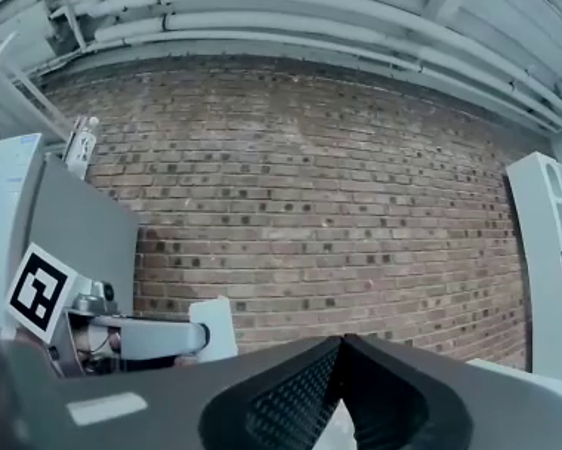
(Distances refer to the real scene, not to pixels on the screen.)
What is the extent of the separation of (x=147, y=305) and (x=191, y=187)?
526 millimetres

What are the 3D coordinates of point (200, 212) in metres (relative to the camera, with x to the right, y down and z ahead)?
(-0.345, -0.053, 0.972)

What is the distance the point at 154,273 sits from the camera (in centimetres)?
91.1

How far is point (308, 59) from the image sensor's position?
1222 millimetres

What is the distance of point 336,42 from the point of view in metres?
1.03

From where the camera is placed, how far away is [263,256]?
92.7 cm

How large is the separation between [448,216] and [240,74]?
142.2 centimetres

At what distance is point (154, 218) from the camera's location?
96.6 cm

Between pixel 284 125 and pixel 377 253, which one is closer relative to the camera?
pixel 377 253

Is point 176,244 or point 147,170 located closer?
point 176,244

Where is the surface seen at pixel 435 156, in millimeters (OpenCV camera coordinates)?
(883, -418, 1063)

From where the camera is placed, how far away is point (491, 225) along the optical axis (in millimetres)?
957

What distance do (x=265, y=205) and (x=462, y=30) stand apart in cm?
186.4

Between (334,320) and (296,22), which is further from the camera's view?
(296,22)

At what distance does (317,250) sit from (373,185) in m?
0.43

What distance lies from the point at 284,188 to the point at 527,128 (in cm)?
242.9

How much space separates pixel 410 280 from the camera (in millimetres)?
893

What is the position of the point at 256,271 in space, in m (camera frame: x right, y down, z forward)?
(-0.101, 0.187, 0.912)

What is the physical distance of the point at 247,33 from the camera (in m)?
1.02

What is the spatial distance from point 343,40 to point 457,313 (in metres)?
1.64

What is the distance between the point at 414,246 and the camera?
933mm
